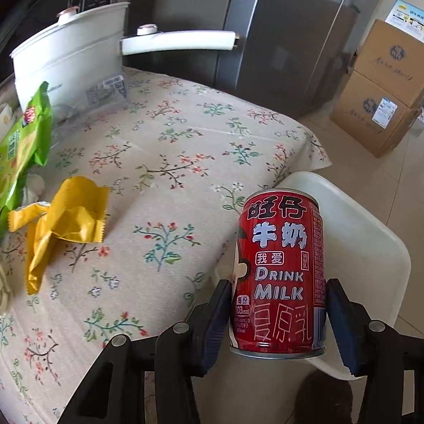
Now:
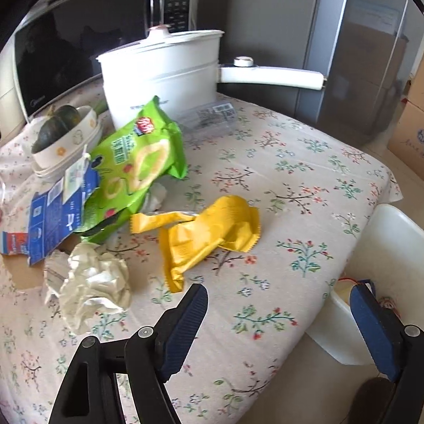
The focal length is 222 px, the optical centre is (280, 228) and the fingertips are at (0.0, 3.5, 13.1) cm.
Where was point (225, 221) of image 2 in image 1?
[58, 208]
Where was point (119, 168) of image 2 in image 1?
[9, 164]
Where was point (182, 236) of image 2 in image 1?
[42, 230]
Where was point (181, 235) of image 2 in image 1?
[42, 229]
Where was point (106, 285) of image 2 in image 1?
out of view
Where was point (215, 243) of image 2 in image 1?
[46, 237]
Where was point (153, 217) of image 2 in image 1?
[20, 212]
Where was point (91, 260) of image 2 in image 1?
out of view
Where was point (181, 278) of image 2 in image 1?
[34, 278]
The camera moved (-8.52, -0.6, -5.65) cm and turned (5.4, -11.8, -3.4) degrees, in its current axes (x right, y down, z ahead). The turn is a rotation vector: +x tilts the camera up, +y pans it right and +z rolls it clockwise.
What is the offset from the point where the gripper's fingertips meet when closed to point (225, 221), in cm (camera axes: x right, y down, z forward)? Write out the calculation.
In image 1: (58, 208)
Lens distortion: too large to triangulate
Estimated depth ~ 18.0 cm
Right of the camera = (x - centre x) * depth / focal length = (225 - 280) * 18.0 / 222 = -4.5 cm
Down from the camera = (y - centre y) * depth / focal length = (221 - 228) * 18.0 / 222 = -0.6 cm
From the fingertips = (right, down, depth) - fingertips = (-4.5, -0.6, 18.0) - (0.0, 3.5, 13.1) = (-4.5, -4.1, 4.9) cm
Between the fingers? no
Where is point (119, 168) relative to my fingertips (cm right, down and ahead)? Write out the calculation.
In image 1: (9, 164)
Lens distortion: too large to triangulate
Estimated depth ~ 20.4 cm
Right of the camera ~ -19.1 cm
Down from the camera ~ -7.1 cm
From the fingertips = (right, down, depth) - fingertips = (-19.1, -7.1, 20.4) - (0.0, 3.5, 13.1) = (-19.1, -10.6, 7.3) cm
Between the fingers? no
